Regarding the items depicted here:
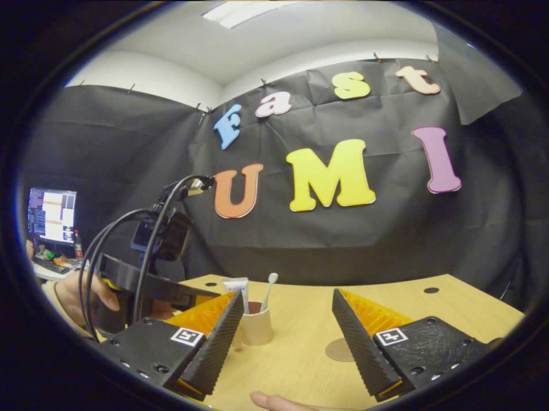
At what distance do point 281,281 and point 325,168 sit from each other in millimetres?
591

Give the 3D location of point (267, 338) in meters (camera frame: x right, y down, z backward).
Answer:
(-0.023, 0.302, -0.275)

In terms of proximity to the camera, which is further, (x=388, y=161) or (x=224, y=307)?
(x=388, y=161)

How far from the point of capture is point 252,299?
0.544m

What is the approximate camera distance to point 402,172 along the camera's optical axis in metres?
0.541

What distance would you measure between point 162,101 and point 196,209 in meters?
1.137

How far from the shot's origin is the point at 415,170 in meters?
0.502

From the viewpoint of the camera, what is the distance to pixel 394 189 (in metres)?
0.555

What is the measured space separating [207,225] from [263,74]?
6.916 ft

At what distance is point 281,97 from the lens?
3.192ft

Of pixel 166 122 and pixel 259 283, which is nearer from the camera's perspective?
pixel 259 283

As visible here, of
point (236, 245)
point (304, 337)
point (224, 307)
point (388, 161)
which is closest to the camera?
point (224, 307)

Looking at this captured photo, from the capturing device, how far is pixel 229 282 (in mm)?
321

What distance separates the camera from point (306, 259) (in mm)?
695

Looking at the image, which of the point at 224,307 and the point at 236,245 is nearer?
the point at 224,307

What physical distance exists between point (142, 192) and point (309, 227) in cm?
109.7

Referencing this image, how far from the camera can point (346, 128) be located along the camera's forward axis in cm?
72.3

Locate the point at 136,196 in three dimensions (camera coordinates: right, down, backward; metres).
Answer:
(-0.930, -0.075, -0.962)

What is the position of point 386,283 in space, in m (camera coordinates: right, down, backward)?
(0.412, 0.330, -0.527)

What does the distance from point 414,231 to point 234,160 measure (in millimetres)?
1014

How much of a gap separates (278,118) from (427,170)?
826mm

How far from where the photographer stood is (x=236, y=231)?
2.994 ft

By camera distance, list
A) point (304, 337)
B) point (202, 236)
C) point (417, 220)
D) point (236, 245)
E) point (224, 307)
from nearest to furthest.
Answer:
point (224, 307)
point (304, 337)
point (417, 220)
point (236, 245)
point (202, 236)
